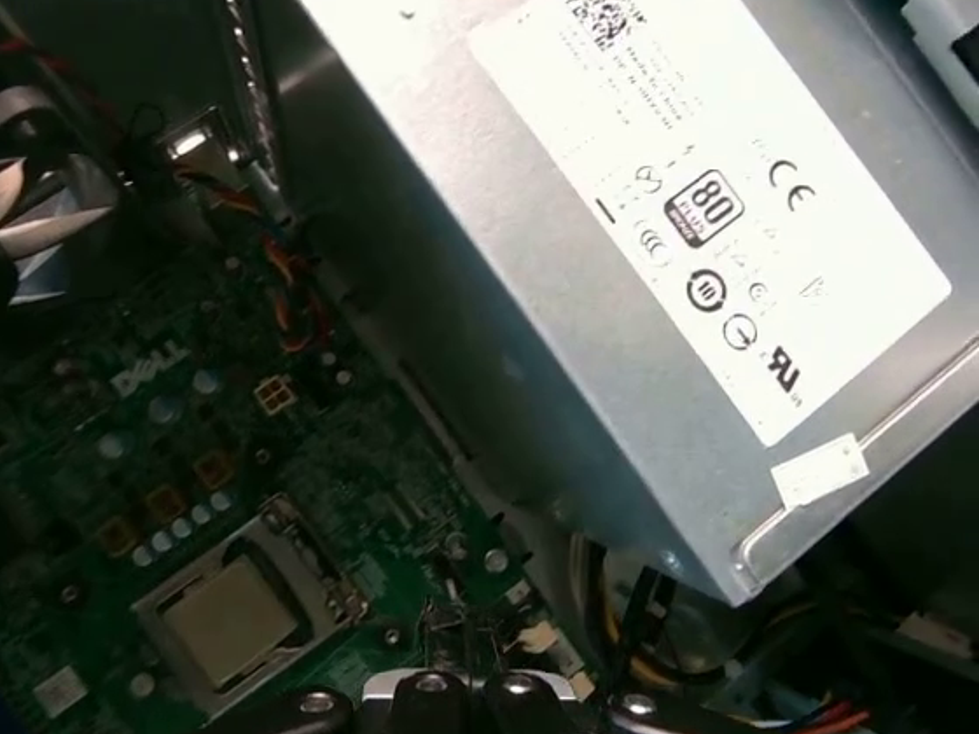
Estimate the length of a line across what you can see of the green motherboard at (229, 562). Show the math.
True size ≈ 16.4 cm
Opposite edges: (15, 721), (422, 421)
Apparent size = √((422 − 15)² + (721 − 421)²) = 506 px
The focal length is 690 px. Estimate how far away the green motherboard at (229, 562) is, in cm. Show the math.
Distance = focal length × true size / apparent size = 690 × 16.4 / 506 = 22.4 cm
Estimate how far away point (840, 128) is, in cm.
11.3
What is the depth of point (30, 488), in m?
0.23
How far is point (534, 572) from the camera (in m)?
0.26
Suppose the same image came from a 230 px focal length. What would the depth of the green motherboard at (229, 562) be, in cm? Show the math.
Distance = focal length × true size / apparent size = 230 × 16.4 / 506 = 7.5 cm
